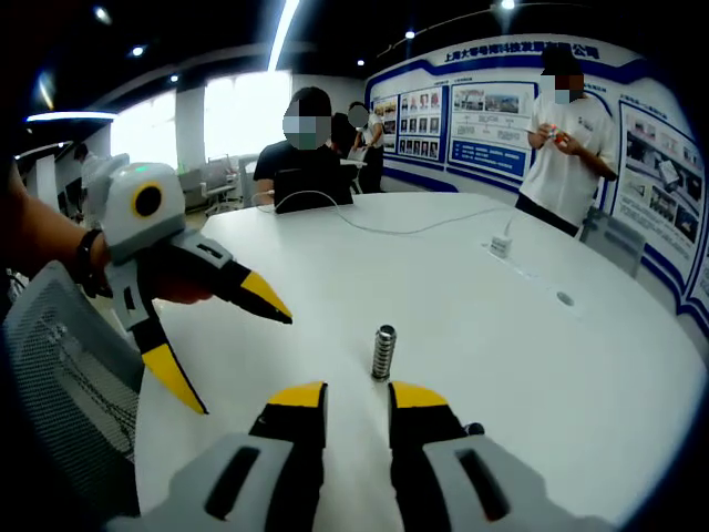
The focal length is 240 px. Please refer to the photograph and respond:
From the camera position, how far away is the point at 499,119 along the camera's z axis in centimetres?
165.5

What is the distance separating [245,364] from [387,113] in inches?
175.11

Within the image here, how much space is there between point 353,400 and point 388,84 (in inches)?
180.29

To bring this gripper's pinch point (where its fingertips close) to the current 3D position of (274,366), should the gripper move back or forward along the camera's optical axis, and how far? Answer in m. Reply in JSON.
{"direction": "forward", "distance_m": 0.069}

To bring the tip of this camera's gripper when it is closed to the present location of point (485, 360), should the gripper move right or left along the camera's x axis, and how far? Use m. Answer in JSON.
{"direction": "right", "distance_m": 0.125}

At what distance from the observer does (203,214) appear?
3.380 meters

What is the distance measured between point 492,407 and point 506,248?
0.334m

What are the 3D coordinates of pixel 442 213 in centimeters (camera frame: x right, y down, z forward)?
(24.6, -17.8, 63.9)

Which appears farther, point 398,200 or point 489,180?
point 489,180

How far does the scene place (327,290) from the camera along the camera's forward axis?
0.985 feet

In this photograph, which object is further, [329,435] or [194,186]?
[194,186]

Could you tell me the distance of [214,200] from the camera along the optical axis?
11.434 ft

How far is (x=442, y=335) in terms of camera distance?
0.234 m

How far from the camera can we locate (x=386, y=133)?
368.0 centimetres

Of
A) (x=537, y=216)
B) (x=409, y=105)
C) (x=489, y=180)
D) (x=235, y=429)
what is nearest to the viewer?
(x=235, y=429)

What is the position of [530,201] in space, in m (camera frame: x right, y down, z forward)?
(0.859, -0.364, 0.896)

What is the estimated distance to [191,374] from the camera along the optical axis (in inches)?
6.69

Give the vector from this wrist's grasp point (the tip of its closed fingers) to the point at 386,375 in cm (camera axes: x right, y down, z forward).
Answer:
(2.0, 2.5, 6.1)

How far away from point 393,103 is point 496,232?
3853mm

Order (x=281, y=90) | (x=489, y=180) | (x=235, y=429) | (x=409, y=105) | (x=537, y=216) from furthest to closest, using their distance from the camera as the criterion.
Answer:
(x=281, y=90), (x=409, y=105), (x=489, y=180), (x=537, y=216), (x=235, y=429)

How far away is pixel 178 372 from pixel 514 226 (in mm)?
806

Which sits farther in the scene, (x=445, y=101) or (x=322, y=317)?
(x=445, y=101)

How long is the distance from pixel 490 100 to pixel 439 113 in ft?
2.841

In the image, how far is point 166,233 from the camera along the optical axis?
5.39 inches

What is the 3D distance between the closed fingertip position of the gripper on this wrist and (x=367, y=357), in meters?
0.087

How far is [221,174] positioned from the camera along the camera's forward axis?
343.2cm

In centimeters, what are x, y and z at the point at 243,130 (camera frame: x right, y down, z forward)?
(-215.1, -267.9, 336.0)
